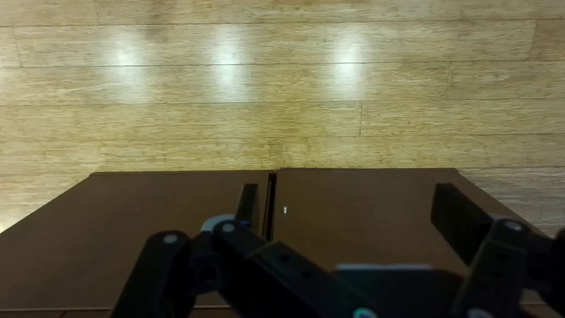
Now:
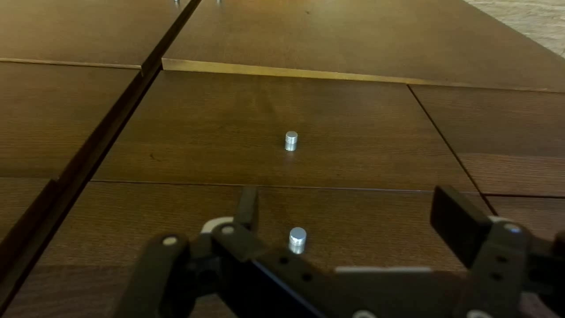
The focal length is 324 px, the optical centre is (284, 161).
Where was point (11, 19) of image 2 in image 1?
hidden
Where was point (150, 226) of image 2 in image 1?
out of view
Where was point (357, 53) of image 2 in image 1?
hidden
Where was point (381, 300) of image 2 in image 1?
on the gripper
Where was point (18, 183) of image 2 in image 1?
out of view
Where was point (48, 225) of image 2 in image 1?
out of view
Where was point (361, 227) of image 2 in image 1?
out of view
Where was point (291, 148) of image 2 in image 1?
out of view
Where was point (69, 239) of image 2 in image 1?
out of view
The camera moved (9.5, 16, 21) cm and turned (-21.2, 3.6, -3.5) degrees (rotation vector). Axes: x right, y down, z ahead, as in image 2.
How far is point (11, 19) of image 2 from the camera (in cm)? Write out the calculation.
Same point in image 1: hidden, so can't triangulate
Estimated depth ≈ 55.4 cm
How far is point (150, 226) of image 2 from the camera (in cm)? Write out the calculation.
Same point in image 1: out of view, so can't triangulate
Estimated depth ≈ 24.8 cm
